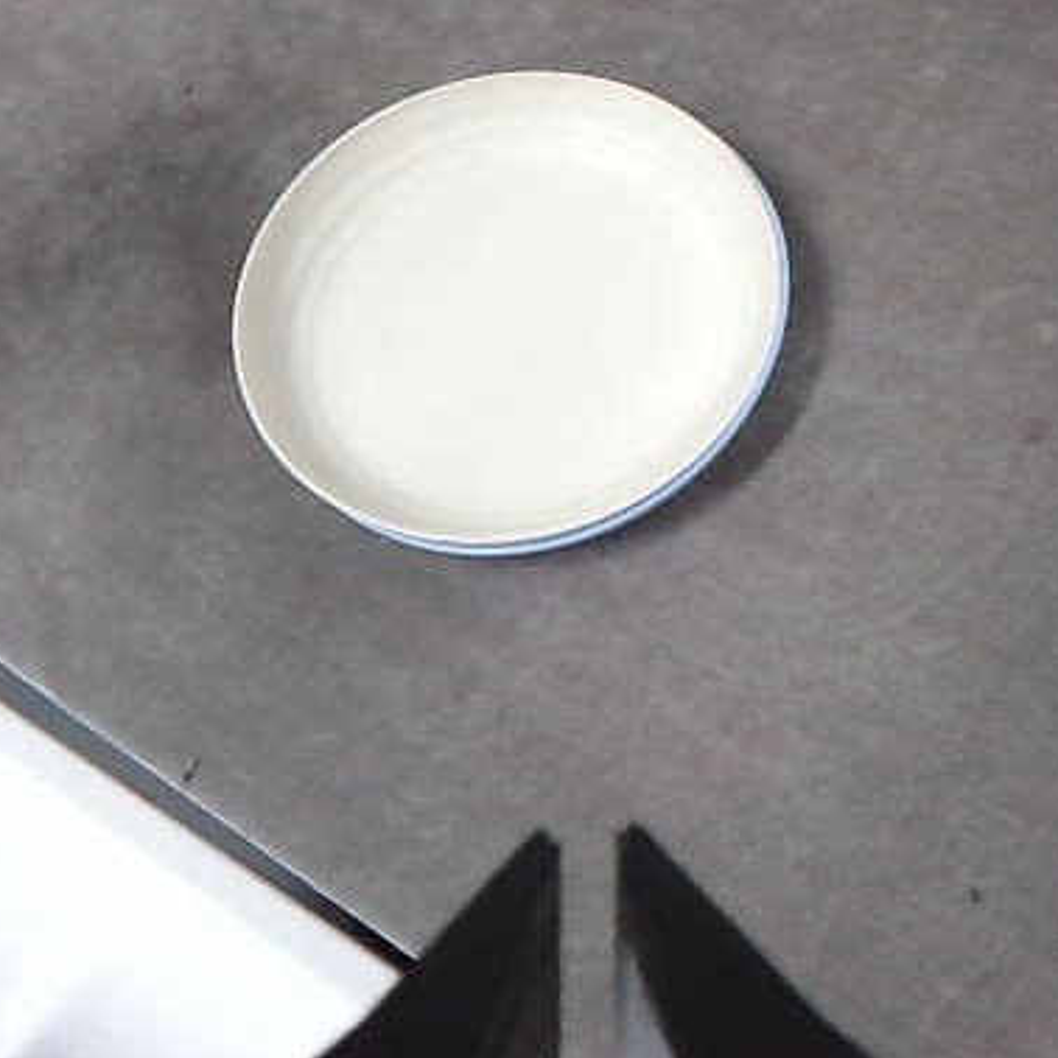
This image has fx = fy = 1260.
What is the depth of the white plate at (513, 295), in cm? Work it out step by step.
Actual span ≈ 19.7 cm
Edges: (325, 497), (697, 124)
Span in pixels = √((697 - 325)² + (497 - 124)²) = 527 px
Distance = focal length · actual span / span in pixels = 1260 · 19.7 / 527 = 47.1 cm
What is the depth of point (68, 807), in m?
0.454
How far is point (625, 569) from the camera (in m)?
0.442
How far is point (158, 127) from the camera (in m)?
0.578
